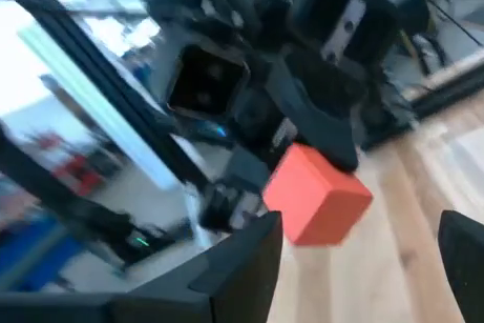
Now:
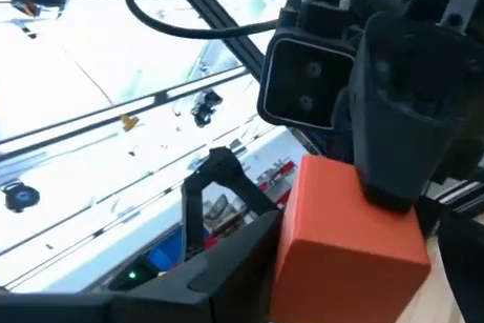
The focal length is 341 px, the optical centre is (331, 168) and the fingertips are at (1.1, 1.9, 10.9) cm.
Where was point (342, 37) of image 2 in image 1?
[229, 45]
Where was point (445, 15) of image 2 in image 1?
[324, 51]
